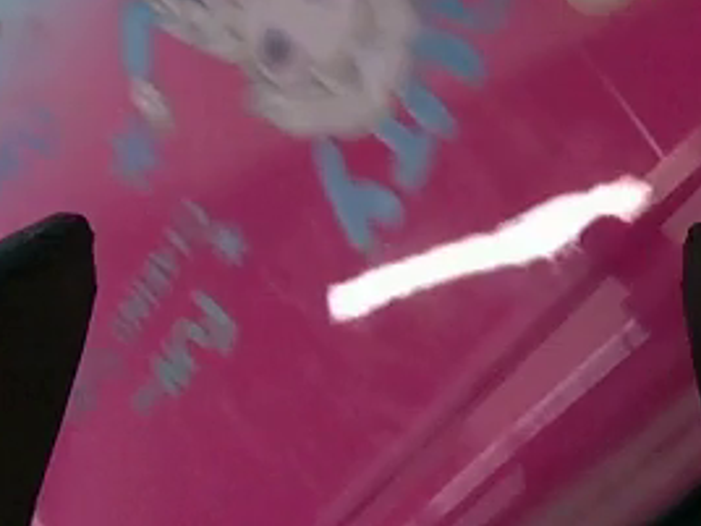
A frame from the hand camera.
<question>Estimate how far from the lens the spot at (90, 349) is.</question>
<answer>30.7 cm from the camera.</answer>
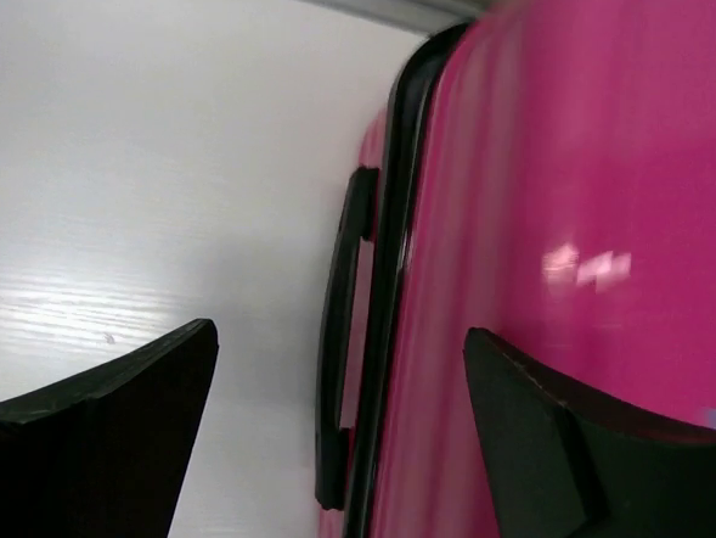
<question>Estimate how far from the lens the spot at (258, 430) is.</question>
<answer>34.8 cm from the camera.</answer>
